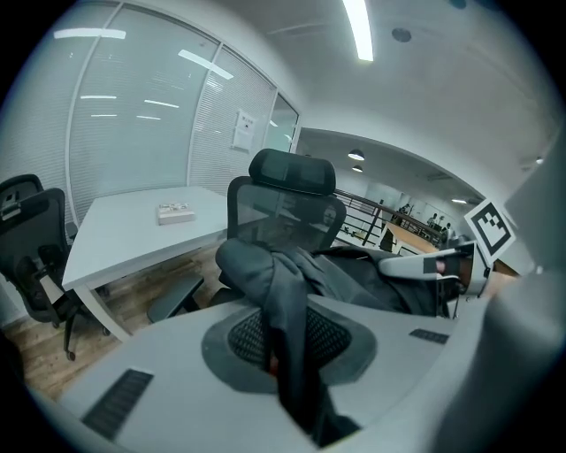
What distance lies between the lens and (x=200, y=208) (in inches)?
28.45

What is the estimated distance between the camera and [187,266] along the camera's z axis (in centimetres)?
117.9

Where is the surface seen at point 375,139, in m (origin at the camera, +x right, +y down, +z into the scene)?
(1.655, -1.594, 1.862)

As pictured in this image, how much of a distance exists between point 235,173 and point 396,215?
280.2 centimetres

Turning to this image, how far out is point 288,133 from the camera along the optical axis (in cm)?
230.9

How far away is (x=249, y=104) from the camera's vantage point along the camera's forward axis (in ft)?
4.330

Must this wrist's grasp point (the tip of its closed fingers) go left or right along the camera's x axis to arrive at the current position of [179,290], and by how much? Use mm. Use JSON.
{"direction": "left", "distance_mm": 353}

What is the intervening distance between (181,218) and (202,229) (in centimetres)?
12.7

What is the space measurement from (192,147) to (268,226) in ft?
4.066

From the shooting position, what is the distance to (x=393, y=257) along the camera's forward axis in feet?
0.494

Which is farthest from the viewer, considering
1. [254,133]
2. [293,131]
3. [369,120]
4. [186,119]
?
[293,131]

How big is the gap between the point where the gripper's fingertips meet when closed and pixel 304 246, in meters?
0.469

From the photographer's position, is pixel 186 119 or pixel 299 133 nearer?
pixel 186 119

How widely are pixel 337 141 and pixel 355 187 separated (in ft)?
5.720

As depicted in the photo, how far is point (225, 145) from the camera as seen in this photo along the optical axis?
1.348 meters

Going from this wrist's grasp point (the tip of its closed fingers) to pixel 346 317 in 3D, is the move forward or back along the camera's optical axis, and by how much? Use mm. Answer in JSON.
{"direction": "back", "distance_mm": 45}

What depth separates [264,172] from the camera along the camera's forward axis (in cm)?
52.9

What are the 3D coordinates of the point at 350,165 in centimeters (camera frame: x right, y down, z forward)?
(223.2, -205.7, 393.3)

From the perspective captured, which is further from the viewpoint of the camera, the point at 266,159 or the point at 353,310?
the point at 266,159

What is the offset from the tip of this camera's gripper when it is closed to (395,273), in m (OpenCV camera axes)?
(0.131, 0.004, 0.021)

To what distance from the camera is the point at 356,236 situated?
2.655m

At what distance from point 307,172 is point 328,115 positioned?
2680 mm

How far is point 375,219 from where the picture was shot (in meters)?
2.228

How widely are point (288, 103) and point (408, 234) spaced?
2967mm

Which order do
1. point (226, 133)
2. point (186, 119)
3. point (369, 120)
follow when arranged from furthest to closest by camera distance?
point (369, 120), point (226, 133), point (186, 119)

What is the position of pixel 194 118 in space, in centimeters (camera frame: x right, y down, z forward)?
(-84.6, -103.9, 90.7)

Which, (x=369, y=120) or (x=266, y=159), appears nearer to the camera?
(x=266, y=159)
